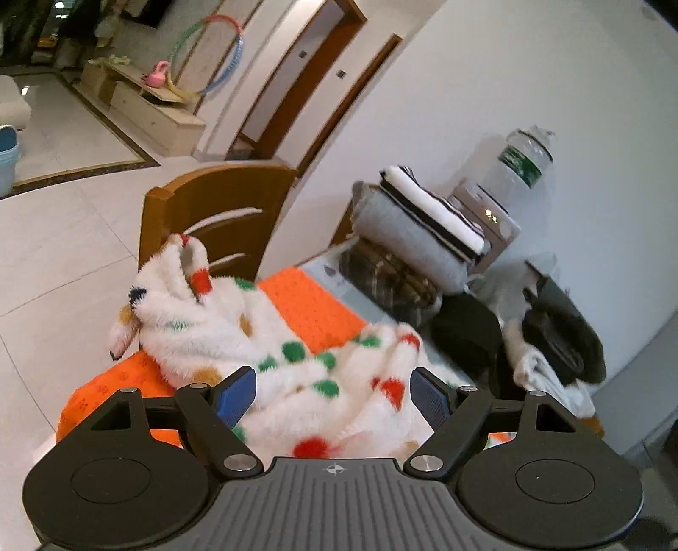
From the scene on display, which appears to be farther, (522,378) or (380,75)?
(380,75)

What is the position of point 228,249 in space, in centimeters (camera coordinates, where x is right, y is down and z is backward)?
(-22.7, -9.4, -64.5)

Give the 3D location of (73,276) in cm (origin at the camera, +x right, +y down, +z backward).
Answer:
(-114.1, -7.5, -103.4)

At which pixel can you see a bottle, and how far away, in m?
(521,165), 0.917 m

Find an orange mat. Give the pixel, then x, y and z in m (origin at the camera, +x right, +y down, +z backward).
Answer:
[313, 310], at (-0.037, 0.028, -0.548)

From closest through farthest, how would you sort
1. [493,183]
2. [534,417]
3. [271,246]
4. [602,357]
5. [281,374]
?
[534,417], [281,374], [602,357], [493,183], [271,246]

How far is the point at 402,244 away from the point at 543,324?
0.411m

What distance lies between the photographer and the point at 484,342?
66.0 cm

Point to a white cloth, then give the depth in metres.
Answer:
(536,369), 0.638 metres

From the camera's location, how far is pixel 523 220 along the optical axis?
112.5cm

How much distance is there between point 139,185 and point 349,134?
4.710 feet

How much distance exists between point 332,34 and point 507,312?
3.564 m

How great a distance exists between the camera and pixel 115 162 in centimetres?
173.8

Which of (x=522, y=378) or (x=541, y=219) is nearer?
(x=522, y=378)

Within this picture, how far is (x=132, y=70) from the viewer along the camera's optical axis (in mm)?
2118

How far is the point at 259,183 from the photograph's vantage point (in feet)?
1.996

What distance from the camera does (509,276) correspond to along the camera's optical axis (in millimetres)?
1118

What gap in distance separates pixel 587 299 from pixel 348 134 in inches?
52.39

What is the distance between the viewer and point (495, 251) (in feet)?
3.357

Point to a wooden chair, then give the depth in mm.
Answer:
[211, 208], 522 mm

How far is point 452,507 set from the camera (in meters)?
0.047
